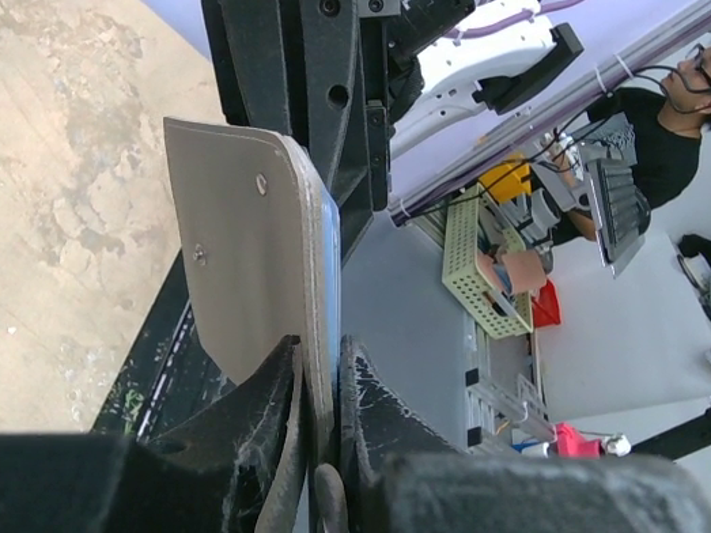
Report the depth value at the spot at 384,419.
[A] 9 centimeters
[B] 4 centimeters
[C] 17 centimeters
A
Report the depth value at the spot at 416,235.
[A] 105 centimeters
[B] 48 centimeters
A
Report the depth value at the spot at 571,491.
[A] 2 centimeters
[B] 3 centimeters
B
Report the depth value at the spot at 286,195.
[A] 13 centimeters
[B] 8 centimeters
A
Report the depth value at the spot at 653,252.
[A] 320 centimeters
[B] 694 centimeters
A
